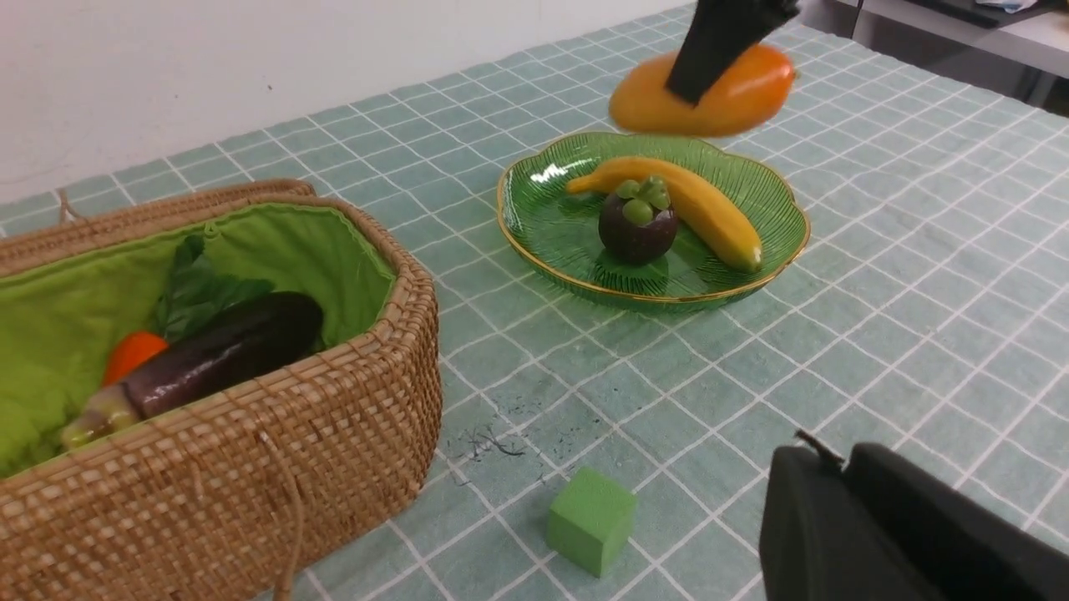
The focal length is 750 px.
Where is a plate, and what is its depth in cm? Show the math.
Pixel: (547, 219)
Edge pixels: (498, 212), (809, 234)
Size in pixels = sqrt((809 - 498)^2 + (234 - 212)^2) = 312 px
Real size ≈ 24.5 cm
Distance from the camera = focal length * real size / size in pixels = 750 * 24.5 / 312 = 58.9 cm
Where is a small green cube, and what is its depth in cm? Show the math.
Pixel: (591, 510)
Edge pixels: (567, 558), (615, 481)
Size in pixels = sqrt((615 - 567)^2 + (558 - 481)^2) = 91 px
Real size ≈ 4.8 cm
Distance from the camera = focal length * real size / size in pixels = 750 * 4.8 / 91 = 39.6 cm
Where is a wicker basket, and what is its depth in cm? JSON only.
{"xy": [184, 512], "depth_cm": 32.5}
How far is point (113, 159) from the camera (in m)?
0.693
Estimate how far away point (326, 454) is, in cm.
36.0
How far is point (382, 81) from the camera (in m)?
0.834
